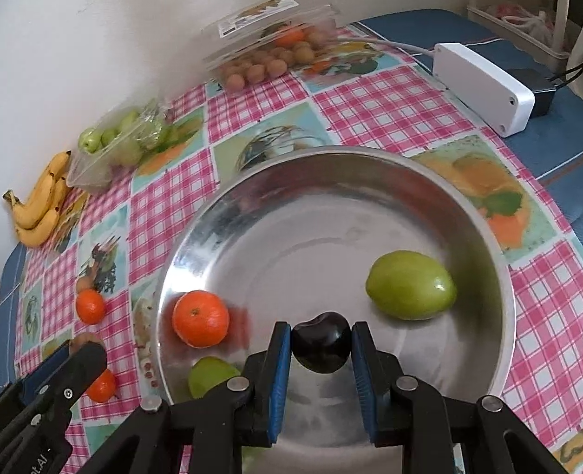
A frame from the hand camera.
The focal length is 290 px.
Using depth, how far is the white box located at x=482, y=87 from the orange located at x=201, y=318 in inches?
11.7
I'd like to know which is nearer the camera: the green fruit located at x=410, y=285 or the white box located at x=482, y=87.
green fruit
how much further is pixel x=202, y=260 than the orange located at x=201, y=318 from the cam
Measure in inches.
1.7
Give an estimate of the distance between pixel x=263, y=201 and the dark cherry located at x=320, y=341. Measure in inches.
5.4
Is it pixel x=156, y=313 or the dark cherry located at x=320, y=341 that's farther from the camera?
pixel x=156, y=313
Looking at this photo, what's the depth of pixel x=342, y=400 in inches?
6.0
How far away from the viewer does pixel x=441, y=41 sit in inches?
11.3
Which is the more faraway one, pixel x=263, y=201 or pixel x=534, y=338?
pixel x=263, y=201
